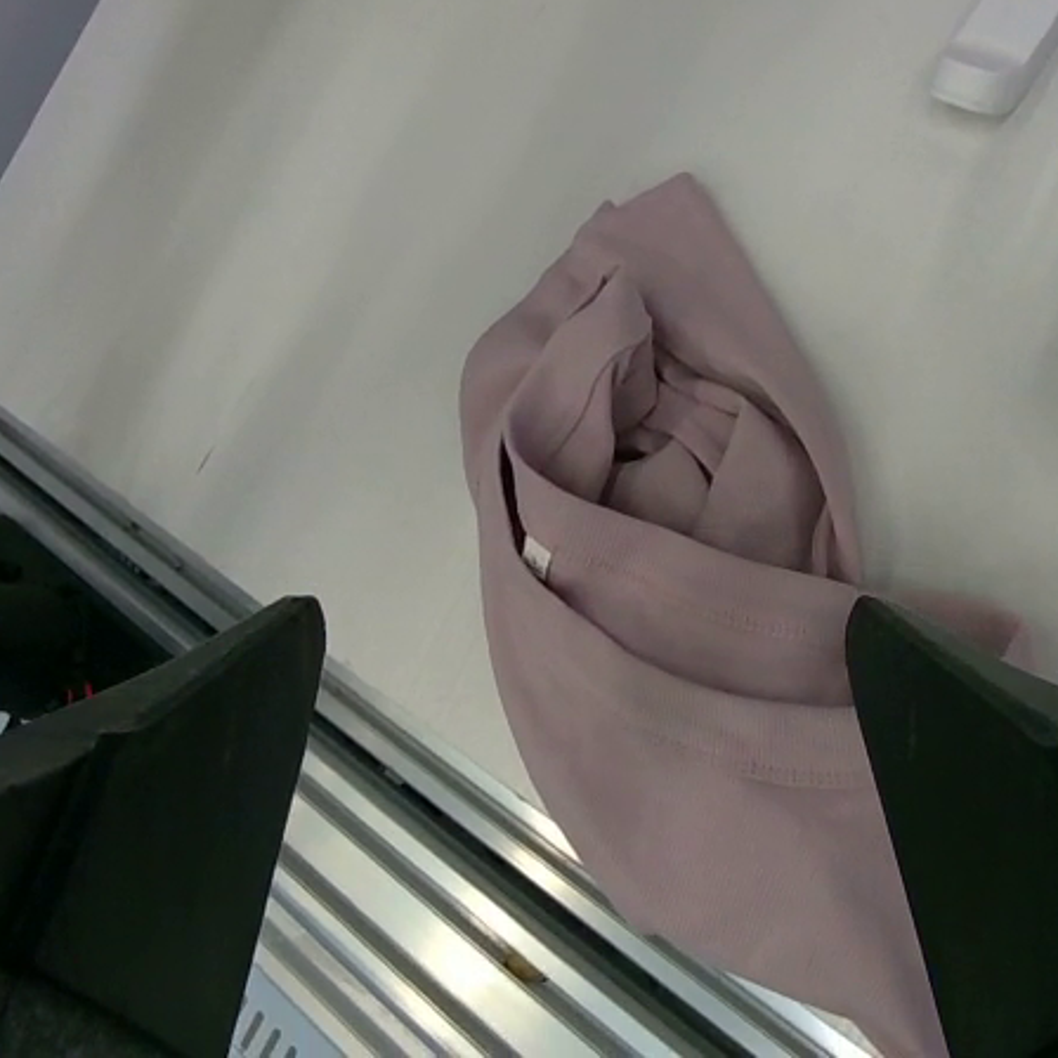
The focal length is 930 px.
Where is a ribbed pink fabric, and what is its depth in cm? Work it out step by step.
Pixel: (648, 430)
Edge pixels: (610, 206), (737, 970)
Span in pixels = √((737 - 610)² + (970 - 206)²) = 774 px
Physical span ≈ 29.3 cm
Distance = focal length · physical span / span in pixels = 930 · 29.3 / 774 = 35.2 cm
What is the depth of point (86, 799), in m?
0.081
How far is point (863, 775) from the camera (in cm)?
27.2
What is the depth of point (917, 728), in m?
0.120
